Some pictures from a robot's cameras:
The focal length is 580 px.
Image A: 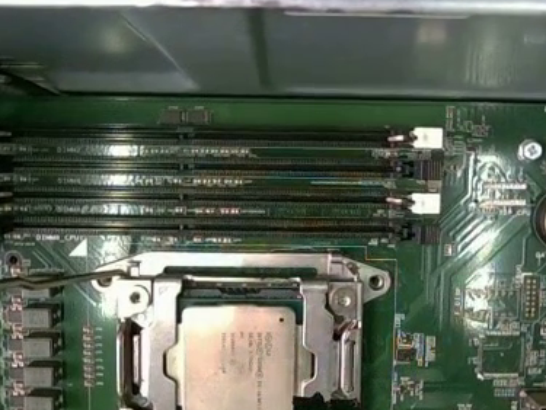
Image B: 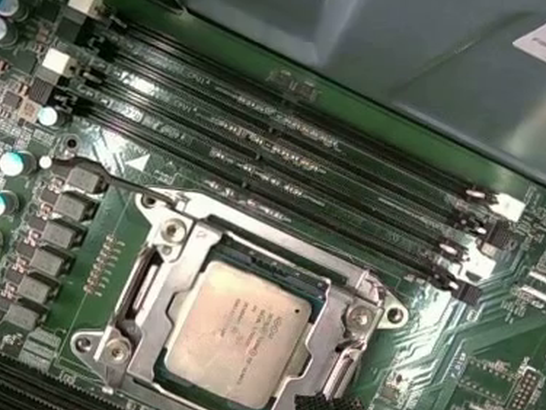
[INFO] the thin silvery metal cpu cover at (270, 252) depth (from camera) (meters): 0.19
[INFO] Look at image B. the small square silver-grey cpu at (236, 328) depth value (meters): 0.19
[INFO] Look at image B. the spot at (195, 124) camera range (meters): 0.19
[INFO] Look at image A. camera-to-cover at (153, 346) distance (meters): 0.20
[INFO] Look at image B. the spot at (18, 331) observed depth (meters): 0.20
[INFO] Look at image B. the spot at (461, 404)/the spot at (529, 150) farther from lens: spot at (461, 404)
